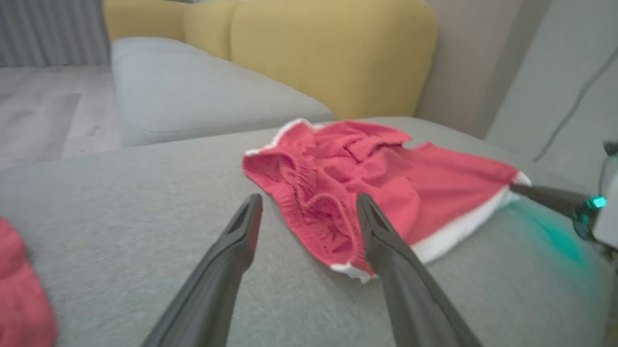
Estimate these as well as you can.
| depth reading for pixel (x=120, y=252) | 16.7 centimeters |
| distance from camera to pixel (x=532, y=312) | 18.5 centimeters |
| pixel (x=102, y=285) range from camera | 14.6 centimeters |
| depth at pixel (x=181, y=188) | 23.7 centimeters |
| depth to pixel (x=391, y=233) | 8.2 centimeters |
| range pixel (x=203, y=111) to pixel (x=102, y=285) | 46.7 centimeters |
| pixel (x=203, y=111) depth from viewpoint | 53.6 centimeters |
